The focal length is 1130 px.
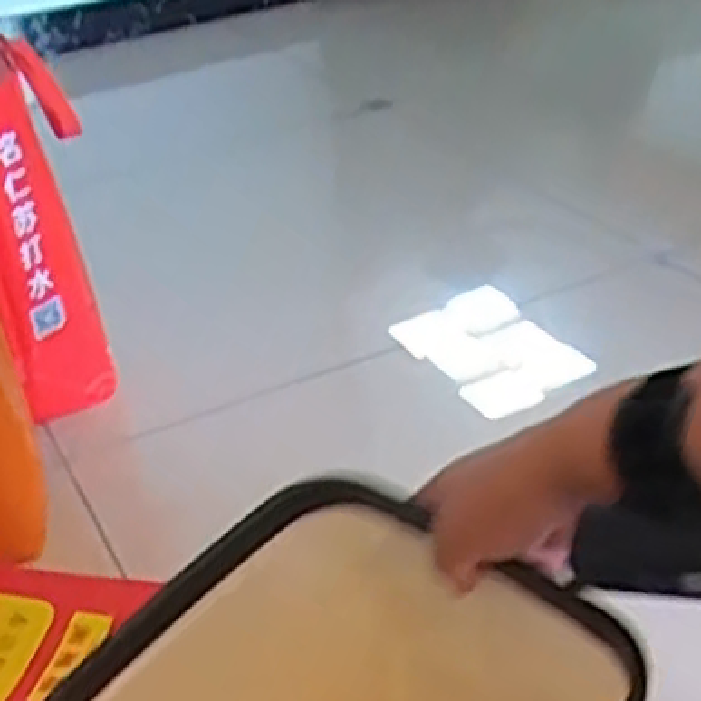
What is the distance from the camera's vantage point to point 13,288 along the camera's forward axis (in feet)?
4.106

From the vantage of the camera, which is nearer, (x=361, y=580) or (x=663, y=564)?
(x=663, y=564)

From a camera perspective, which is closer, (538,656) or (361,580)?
(538,656)

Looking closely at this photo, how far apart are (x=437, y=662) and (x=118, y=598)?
321mm

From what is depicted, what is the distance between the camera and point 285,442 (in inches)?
51.88

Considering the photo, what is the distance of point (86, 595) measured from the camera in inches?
35.47

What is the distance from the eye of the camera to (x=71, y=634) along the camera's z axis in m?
0.866

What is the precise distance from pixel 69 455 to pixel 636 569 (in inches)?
37.43

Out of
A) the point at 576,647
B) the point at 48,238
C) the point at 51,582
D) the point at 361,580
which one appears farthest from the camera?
the point at 48,238

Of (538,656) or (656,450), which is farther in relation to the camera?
(538,656)

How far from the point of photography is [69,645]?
861 mm

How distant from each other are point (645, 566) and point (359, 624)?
0.268 m

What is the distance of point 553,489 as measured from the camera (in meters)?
0.519

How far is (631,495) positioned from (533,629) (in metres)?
0.147

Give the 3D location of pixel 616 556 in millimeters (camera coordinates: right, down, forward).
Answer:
(111, 86, 462)

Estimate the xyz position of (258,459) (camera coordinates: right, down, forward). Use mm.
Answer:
(-108, 128, 1323)

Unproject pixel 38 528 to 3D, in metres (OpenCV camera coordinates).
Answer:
(-0.307, 0.176, 1.117)

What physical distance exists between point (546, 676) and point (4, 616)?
48.5 cm

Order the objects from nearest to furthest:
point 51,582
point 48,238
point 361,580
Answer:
1. point 361,580
2. point 51,582
3. point 48,238

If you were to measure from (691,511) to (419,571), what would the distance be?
8.85 inches

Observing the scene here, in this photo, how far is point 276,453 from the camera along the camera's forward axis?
1323mm

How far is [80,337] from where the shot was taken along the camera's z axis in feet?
4.495

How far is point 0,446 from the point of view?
3.485 ft
